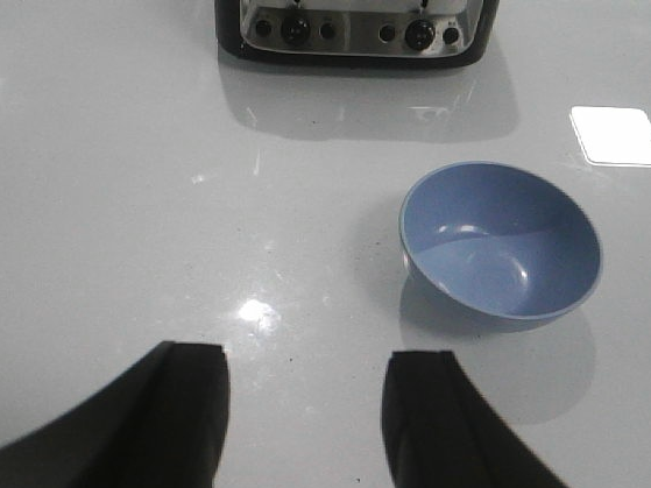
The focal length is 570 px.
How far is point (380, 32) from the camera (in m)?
0.53
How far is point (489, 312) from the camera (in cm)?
34.5
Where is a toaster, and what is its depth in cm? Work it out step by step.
Pixel: (420, 34)
Edge pixels: (217, 33), (489, 33)
Apparent span = 489 - 217 = 272 px
True span ≈ 25.9 cm
Depth = focal length × true span / apparent span = 570 × 25.9 / 272 = 54.3 cm
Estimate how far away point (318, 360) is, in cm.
38.4
